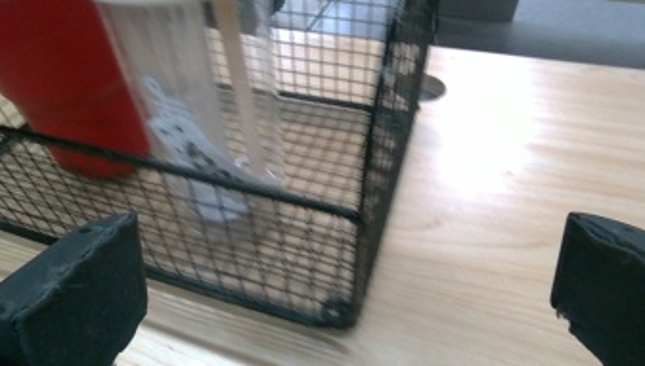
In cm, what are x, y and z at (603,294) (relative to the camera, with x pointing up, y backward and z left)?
(-2.0, -7.3, -5.0)

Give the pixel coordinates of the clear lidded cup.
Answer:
[198, 94]

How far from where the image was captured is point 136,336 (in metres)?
0.22

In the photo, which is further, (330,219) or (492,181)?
(492,181)

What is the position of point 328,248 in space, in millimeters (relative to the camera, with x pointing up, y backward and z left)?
(-41, -261, -4)

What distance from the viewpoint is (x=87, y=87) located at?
0.787 ft

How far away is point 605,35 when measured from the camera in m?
1.97

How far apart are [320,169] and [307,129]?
52mm

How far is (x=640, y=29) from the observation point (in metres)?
1.99

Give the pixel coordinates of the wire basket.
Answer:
(358, 228)

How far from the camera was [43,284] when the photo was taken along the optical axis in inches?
2.27

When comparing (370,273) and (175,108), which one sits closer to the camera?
(175,108)

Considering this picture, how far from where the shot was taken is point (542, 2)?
2229 mm

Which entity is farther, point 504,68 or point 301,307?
point 504,68

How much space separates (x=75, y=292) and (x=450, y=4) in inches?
93.48

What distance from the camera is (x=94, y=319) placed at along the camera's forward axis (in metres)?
0.07

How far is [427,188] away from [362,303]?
4.25 inches

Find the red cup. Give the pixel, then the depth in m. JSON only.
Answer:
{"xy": [43, 75], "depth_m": 0.225}

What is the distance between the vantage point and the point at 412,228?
0.27 meters

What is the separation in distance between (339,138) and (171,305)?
18.1 cm
